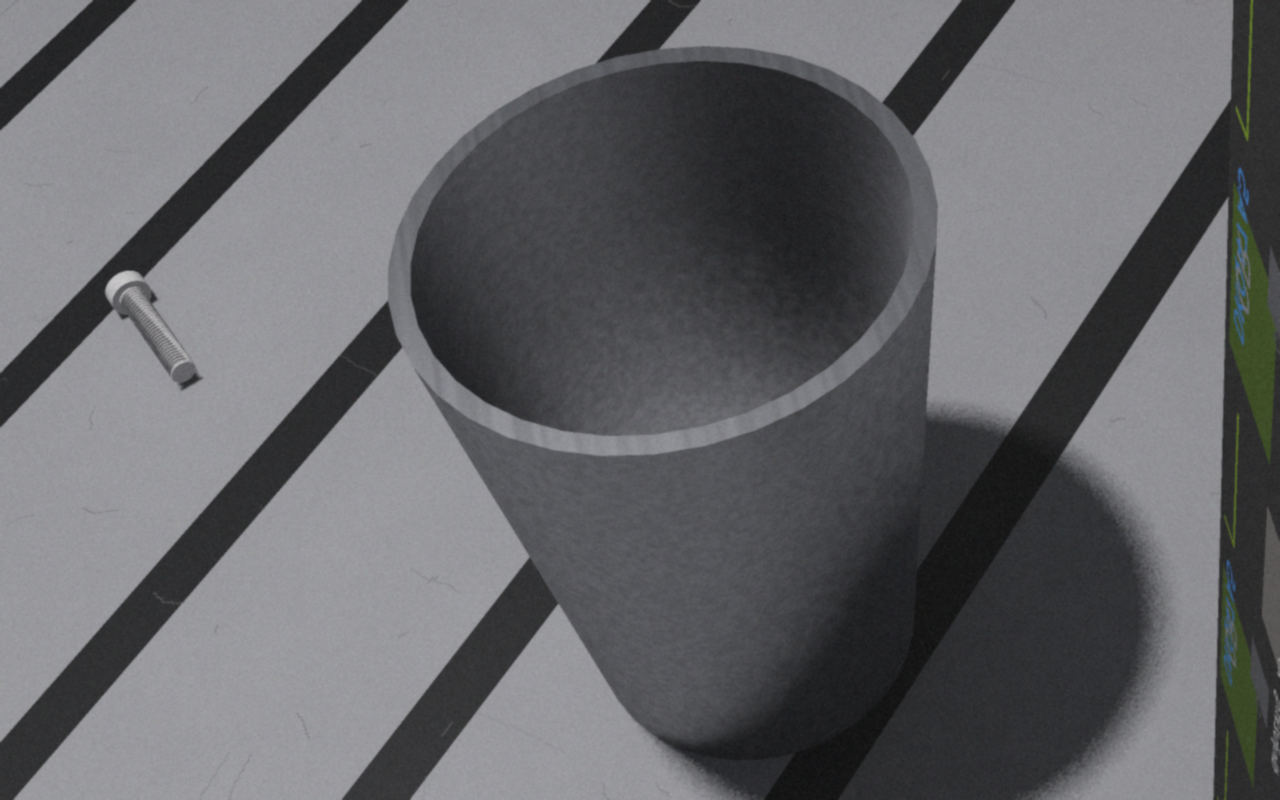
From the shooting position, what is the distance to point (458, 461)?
39.1 cm

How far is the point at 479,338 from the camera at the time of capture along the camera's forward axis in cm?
31.7

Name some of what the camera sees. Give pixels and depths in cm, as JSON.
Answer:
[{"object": "cup", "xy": [683, 314], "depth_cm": 34.3}]

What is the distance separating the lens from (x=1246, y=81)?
17.0 centimetres

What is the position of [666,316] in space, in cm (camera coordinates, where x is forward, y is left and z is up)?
(34.3, -0.4, 1.3)

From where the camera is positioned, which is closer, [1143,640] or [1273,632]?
[1273,632]

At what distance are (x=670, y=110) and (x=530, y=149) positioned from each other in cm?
2.1

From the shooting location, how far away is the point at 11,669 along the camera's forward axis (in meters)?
0.380

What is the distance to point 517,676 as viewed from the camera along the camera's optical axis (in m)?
0.361

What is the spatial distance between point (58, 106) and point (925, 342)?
9.70 inches

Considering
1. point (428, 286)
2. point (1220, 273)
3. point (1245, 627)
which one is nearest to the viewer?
point (1245, 627)

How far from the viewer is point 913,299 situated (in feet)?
0.908

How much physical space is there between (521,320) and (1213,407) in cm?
11.9

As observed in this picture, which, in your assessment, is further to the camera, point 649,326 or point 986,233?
point 986,233

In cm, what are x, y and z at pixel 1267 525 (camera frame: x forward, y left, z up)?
(19.4, -5.4, -1.1)

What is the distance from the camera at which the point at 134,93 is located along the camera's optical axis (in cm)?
47.1

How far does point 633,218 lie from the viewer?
0.330 m

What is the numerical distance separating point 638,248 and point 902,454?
2.25 inches
